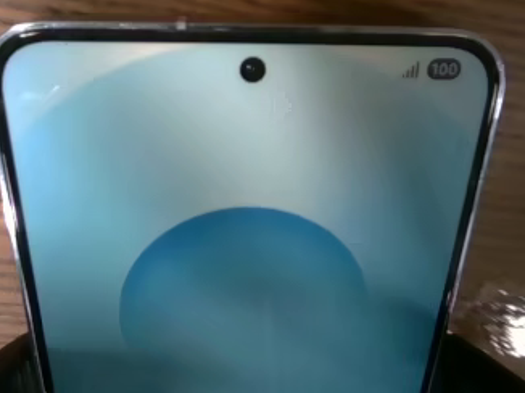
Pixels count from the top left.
[INFO] tool tip to the phone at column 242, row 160: 4 cm
